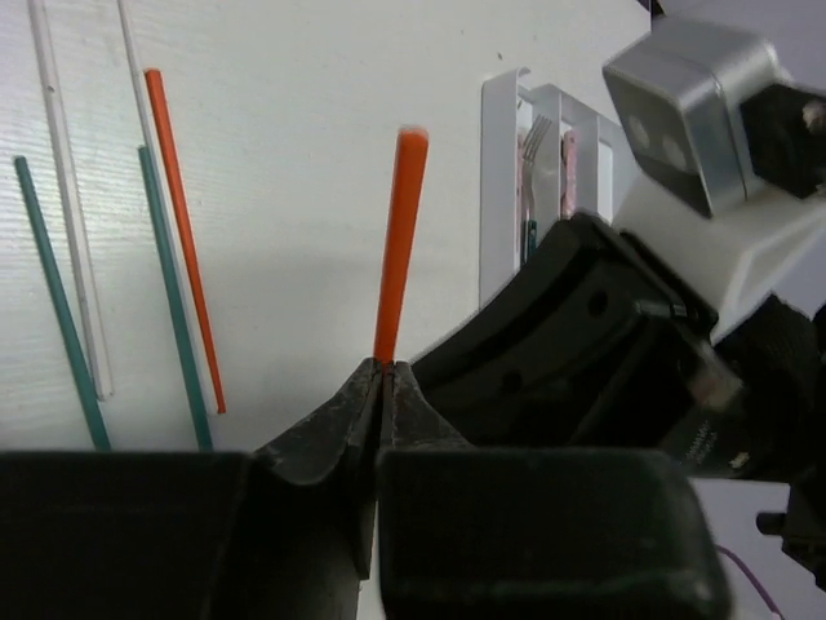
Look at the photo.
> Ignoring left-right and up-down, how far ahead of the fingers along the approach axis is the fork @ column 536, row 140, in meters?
About 0.368 meters.
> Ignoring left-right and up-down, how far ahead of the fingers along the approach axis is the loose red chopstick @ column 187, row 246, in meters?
About 0.121 meters.
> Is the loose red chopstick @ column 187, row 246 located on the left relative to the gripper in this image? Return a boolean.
True
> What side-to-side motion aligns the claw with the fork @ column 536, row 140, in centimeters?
Right by 13.4 centimeters.
